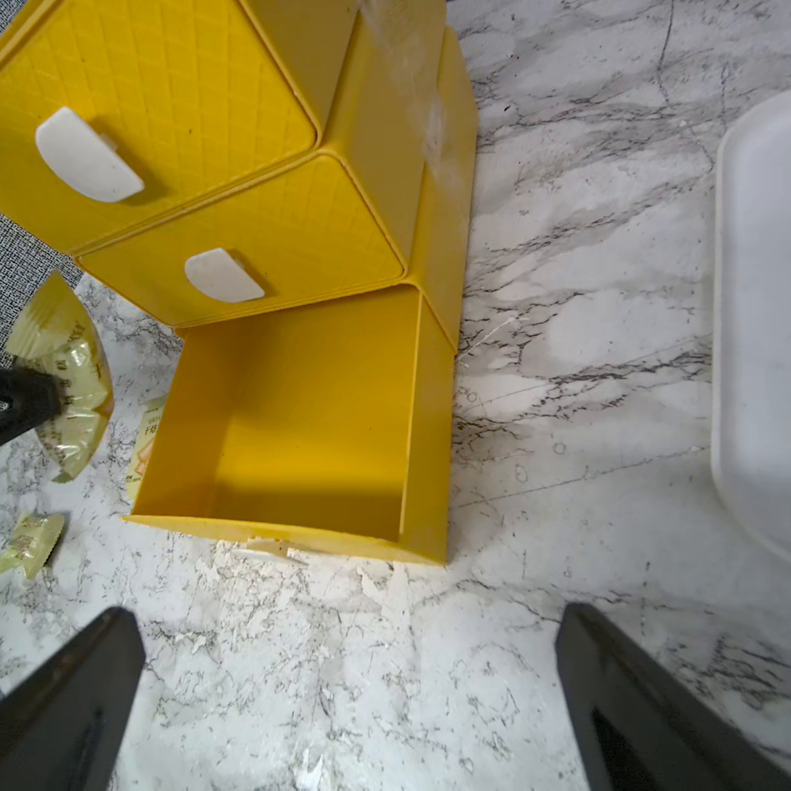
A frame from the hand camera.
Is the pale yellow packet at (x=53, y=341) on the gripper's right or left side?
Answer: left
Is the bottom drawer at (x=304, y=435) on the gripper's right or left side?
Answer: left
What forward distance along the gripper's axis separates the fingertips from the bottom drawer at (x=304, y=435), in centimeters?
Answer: 20
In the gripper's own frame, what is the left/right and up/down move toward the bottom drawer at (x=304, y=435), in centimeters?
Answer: left 3 and down 8
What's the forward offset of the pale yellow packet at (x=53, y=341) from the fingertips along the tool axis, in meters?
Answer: 0.11
